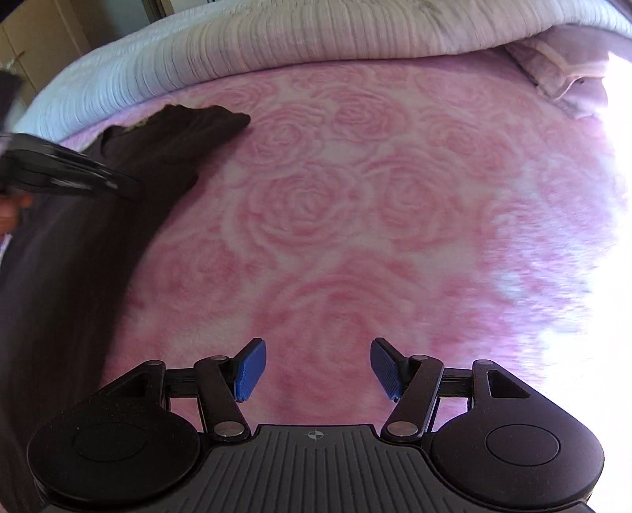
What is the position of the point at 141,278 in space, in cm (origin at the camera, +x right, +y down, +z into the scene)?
(-16.1, 0.3, 23.1)

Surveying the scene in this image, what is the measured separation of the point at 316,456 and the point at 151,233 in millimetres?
269

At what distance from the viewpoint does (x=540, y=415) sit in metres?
0.052

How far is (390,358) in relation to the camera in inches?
4.03

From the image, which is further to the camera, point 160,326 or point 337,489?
point 160,326

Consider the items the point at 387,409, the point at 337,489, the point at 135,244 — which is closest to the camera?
the point at 337,489

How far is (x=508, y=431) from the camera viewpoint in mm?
49

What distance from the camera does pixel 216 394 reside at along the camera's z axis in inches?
2.80

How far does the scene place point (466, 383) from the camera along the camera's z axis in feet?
0.260

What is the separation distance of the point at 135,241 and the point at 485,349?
12.10 inches

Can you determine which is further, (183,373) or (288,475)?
(183,373)

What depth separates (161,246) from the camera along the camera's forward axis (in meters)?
0.244

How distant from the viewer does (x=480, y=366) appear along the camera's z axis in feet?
0.272

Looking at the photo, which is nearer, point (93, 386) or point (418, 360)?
point (418, 360)

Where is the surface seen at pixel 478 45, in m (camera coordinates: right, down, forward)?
(0.263, -0.380, 0.323)

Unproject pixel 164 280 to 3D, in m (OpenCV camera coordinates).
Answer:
(-0.133, 0.004, 0.226)

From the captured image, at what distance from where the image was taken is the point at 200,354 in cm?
19.1

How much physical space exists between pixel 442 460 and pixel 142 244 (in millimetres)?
286

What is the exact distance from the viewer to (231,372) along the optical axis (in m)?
0.094

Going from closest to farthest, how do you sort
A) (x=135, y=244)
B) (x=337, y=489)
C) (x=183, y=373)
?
1. (x=337, y=489)
2. (x=183, y=373)
3. (x=135, y=244)

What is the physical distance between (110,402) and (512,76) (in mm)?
599

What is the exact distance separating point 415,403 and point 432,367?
22 millimetres
